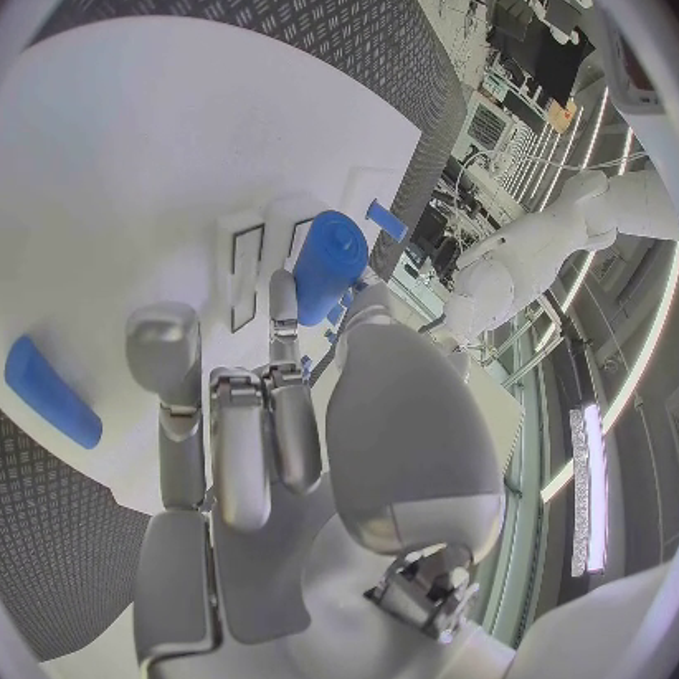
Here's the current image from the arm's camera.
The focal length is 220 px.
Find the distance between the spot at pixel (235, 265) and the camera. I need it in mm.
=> Roughly 94 mm from the viewpoint.
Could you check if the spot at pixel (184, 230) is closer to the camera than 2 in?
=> no
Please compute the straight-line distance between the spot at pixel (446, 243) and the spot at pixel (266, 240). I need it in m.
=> Around 1.840 m, point to point.
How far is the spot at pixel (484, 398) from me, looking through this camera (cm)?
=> It's 122.4 cm away.
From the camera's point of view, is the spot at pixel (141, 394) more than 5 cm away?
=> yes
